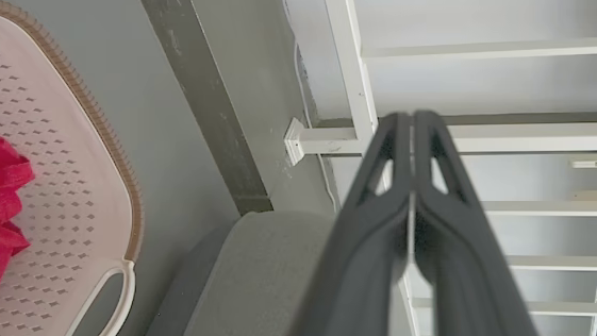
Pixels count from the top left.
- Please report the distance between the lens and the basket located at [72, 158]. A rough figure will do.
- Roughly 52 cm
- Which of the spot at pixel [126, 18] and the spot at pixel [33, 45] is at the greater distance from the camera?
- The spot at pixel [126, 18]
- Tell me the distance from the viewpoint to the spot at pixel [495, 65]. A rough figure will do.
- Roughly 97 cm
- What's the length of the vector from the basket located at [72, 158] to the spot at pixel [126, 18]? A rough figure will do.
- Roughly 26 cm
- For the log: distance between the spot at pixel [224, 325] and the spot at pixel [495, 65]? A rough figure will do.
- Roughly 68 cm
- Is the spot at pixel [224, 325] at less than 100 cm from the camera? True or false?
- True
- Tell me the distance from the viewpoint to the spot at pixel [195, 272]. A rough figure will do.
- Roughly 76 cm
